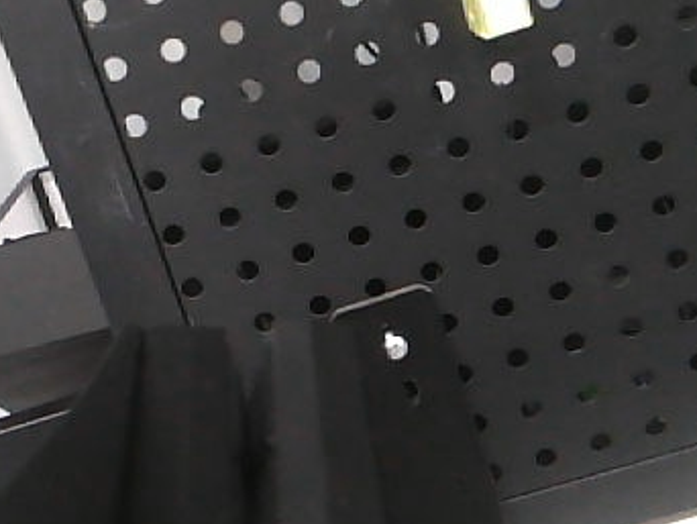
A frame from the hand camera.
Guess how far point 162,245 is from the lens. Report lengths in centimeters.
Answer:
26.7
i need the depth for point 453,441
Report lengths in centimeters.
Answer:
27.7
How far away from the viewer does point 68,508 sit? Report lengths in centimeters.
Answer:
7.5
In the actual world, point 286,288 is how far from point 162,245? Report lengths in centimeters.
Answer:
3.6
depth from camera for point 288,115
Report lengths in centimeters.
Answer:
25.7
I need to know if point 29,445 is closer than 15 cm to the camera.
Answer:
no
